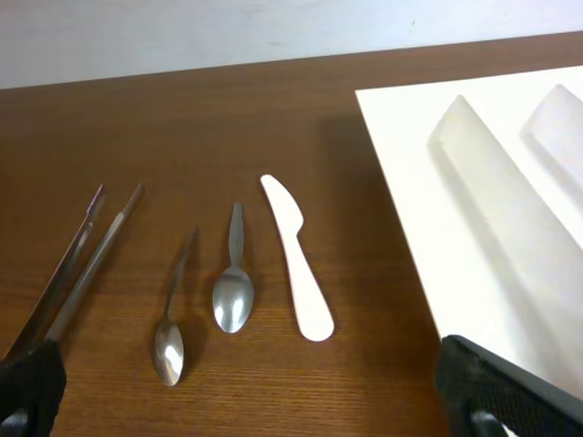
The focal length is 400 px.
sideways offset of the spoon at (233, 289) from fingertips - left by 1.3 centimetres
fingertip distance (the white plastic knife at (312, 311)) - 17.6 centimetres
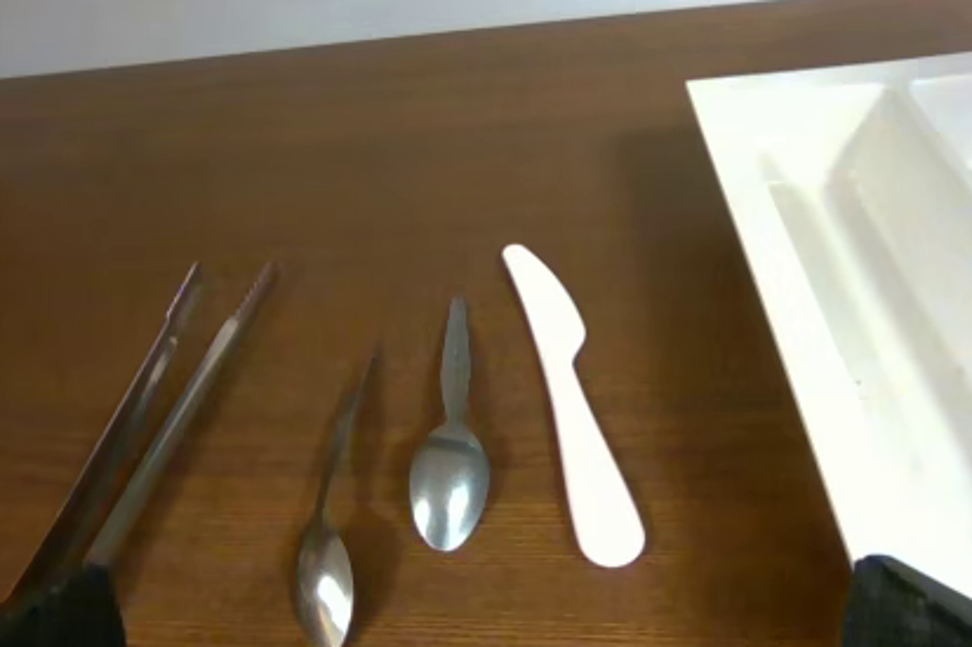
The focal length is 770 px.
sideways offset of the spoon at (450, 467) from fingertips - left by 1.3 centimetres
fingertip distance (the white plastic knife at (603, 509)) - 17.6 centimetres
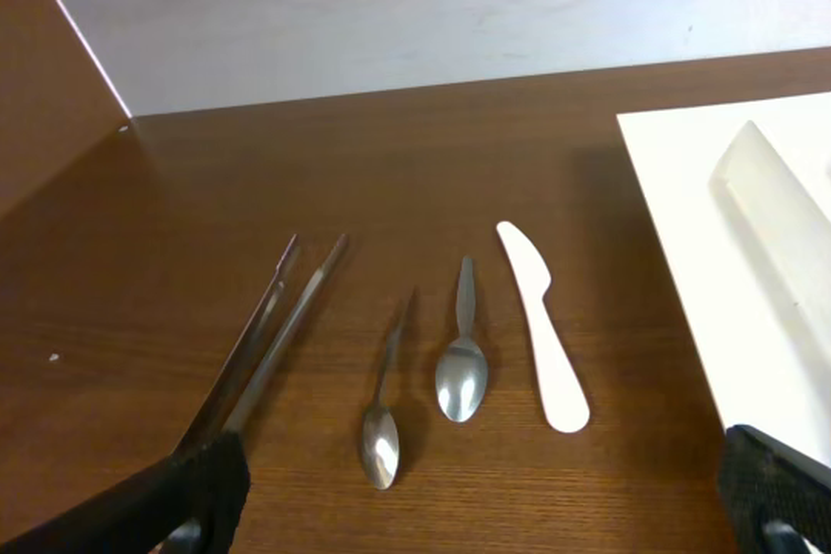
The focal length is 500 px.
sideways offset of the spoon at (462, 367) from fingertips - left by 1.3 centimetres
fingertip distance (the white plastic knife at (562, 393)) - 17.7 centimetres
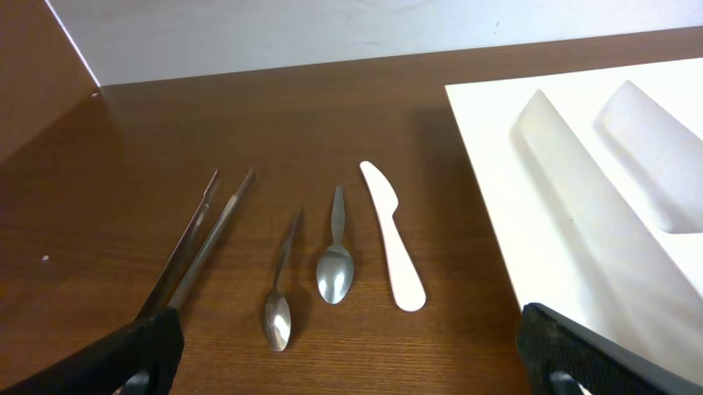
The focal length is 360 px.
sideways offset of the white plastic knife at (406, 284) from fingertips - right by 4.1 centimetres
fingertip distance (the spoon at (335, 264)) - 17.9 centimetres
